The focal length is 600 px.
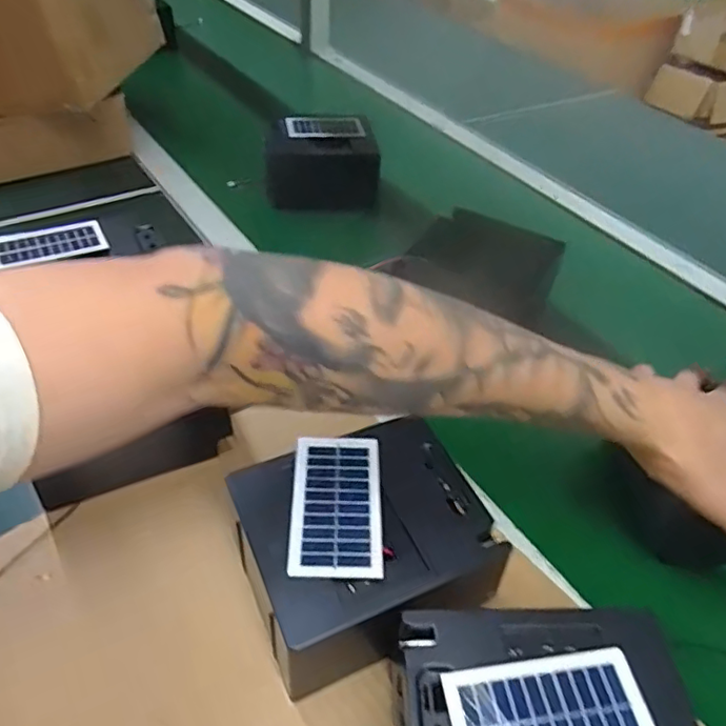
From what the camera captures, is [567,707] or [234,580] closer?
[567,707]

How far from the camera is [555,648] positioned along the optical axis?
1.016 ft

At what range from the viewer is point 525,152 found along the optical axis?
1096 mm

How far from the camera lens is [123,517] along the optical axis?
0.426m

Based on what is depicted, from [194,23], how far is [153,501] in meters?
1.175

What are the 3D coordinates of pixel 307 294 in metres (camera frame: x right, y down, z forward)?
(-0.025, -0.031, 0.275)

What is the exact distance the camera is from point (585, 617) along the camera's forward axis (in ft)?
1.050

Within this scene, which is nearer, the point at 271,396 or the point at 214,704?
the point at 271,396

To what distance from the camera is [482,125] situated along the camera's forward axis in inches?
41.87

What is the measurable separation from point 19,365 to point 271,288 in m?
0.105

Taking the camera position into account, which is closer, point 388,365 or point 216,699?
point 388,365

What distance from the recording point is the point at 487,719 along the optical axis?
0.931 feet

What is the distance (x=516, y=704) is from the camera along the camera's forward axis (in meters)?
0.290

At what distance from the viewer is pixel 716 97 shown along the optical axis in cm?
162.7

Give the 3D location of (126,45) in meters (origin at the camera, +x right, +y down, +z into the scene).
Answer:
(-0.313, -0.421, 0.797)

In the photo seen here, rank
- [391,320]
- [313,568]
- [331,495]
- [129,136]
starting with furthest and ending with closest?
[129,136] → [331,495] → [313,568] → [391,320]

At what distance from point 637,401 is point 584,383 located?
3.5 cm

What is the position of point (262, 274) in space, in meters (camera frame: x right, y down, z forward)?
(-0.046, -0.041, 0.275)

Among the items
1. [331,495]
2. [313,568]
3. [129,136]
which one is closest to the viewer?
[313,568]

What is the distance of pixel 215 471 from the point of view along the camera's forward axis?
458mm

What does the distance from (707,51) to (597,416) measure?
1.718 metres

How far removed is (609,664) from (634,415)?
0.128 m

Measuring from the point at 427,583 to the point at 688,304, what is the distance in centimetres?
54.8
